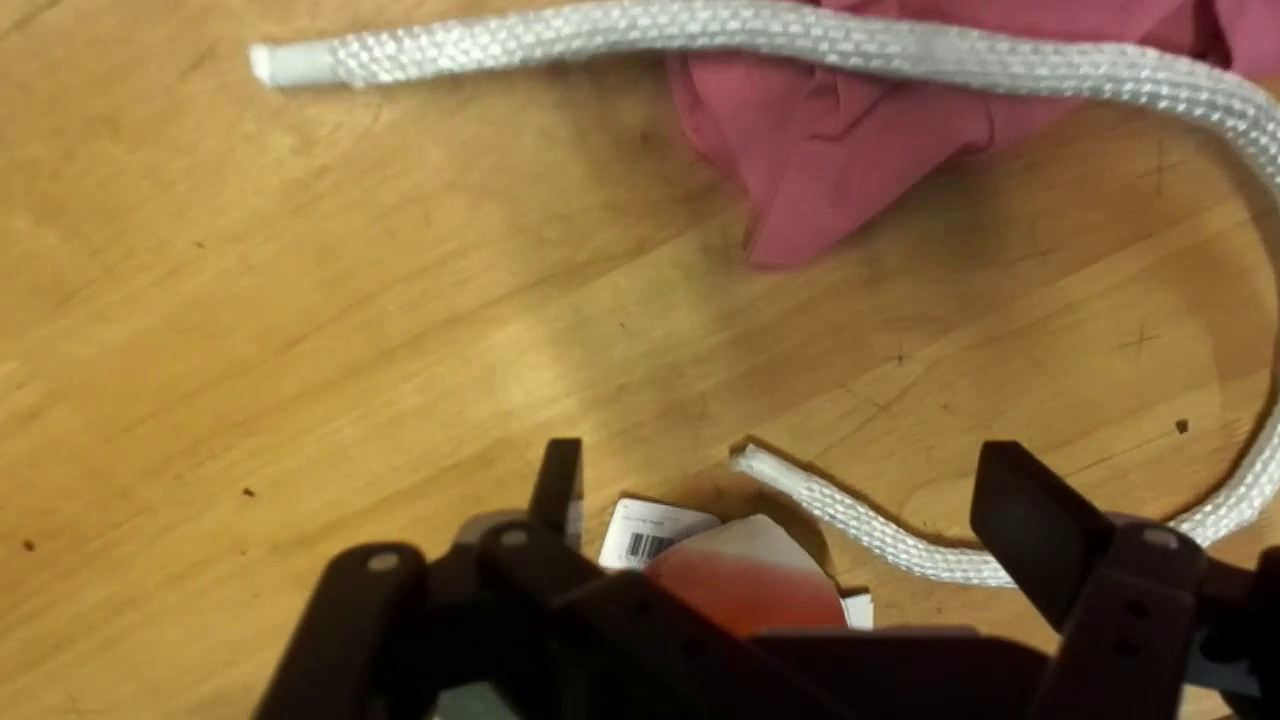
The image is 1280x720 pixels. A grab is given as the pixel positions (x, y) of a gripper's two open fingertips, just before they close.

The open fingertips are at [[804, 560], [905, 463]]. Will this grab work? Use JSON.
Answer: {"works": false, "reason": "blocked"}

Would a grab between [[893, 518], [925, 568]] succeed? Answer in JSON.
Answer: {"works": false, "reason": "too_narrow"}

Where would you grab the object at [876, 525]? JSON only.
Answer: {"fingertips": [[891, 570], [928, 516]]}

